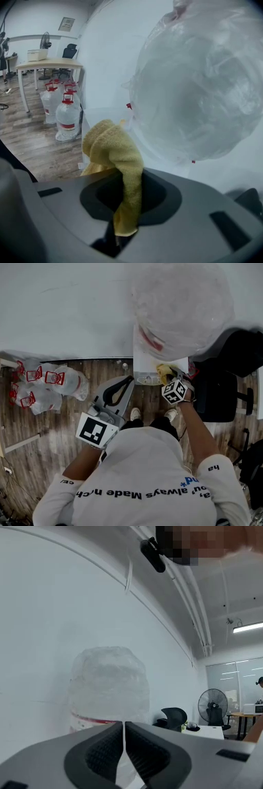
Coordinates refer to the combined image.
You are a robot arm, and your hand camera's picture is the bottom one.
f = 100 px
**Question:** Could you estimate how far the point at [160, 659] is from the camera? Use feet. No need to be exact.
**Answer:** 4 ft

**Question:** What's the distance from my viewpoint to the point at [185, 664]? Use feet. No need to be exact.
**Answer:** 7 ft

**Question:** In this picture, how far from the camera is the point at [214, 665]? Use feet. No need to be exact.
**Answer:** 11 ft

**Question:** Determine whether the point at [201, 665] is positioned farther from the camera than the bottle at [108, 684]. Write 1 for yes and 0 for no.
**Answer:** 1

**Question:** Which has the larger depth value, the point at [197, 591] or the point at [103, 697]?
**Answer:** the point at [197, 591]

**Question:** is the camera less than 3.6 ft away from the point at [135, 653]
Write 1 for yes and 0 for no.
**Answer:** 1

